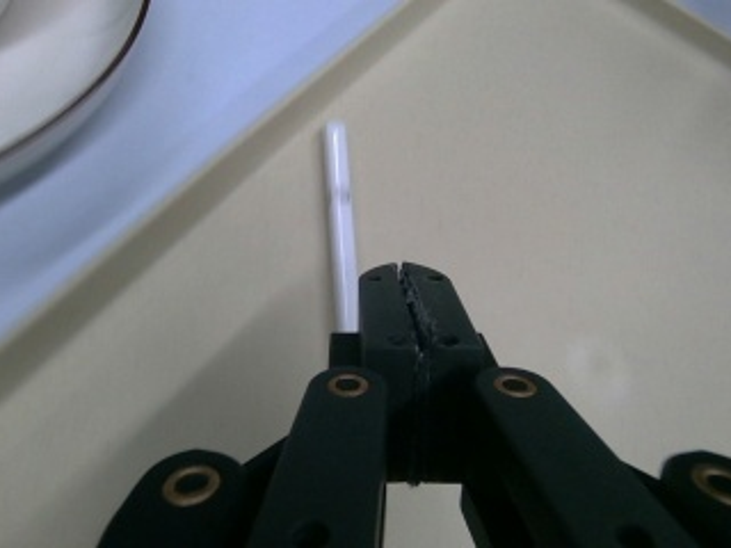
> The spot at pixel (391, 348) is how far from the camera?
72 mm
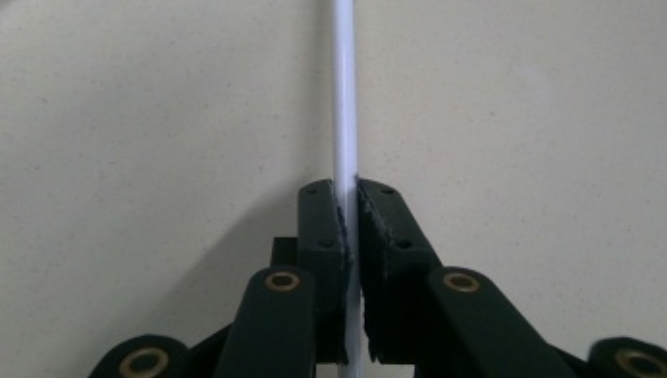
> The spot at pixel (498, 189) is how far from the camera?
134 mm
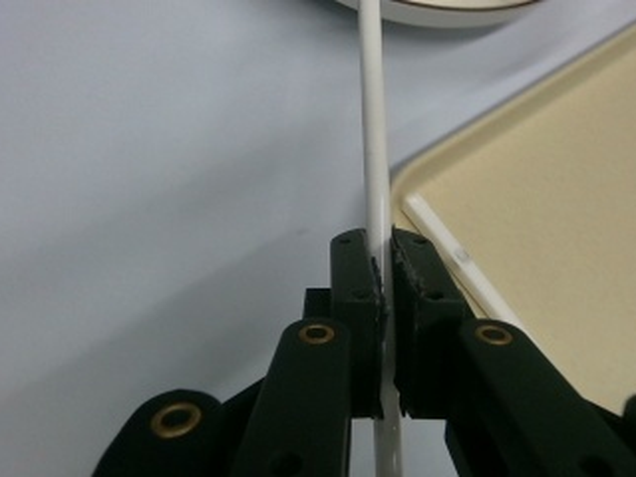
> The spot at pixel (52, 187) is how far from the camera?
165 mm
